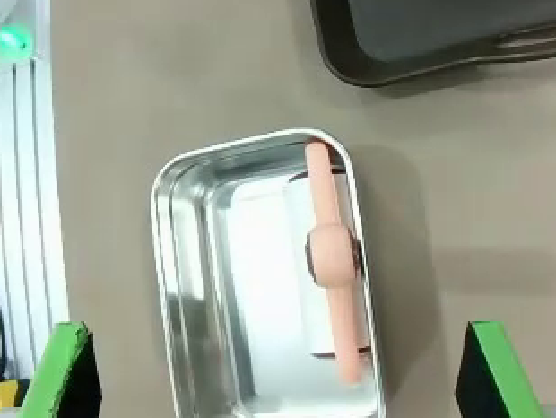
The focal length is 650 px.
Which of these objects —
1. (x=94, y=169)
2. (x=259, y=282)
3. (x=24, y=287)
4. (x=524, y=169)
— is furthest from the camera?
(x=24, y=287)

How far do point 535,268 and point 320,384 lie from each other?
143 millimetres

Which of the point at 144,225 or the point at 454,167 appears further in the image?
the point at 144,225

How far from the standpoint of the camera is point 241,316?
1.295 feet

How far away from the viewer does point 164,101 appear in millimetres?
405

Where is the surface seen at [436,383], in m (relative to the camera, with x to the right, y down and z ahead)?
(0.092, 0.102, 0.363)

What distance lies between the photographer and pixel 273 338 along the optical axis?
38.8 centimetres

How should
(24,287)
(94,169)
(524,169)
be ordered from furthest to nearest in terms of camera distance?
(24,287), (94,169), (524,169)

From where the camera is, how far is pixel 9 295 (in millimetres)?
628

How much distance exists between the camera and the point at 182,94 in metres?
0.402

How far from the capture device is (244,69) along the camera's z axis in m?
0.389

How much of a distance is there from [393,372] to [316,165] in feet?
0.433

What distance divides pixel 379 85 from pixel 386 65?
15 millimetres

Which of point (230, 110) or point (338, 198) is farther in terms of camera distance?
point (230, 110)

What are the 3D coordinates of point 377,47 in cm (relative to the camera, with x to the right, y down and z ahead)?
(5.7, -9.3, 36.3)

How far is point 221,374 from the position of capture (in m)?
0.396

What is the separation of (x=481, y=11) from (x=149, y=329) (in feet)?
0.932

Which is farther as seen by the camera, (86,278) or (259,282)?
(86,278)

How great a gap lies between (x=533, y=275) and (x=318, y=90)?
0.537 ft

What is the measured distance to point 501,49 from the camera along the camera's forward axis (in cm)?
33.8

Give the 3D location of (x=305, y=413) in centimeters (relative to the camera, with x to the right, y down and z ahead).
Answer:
(1.6, 12.4, 38.2)

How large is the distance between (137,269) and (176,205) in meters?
0.054

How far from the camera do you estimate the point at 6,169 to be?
0.620 meters
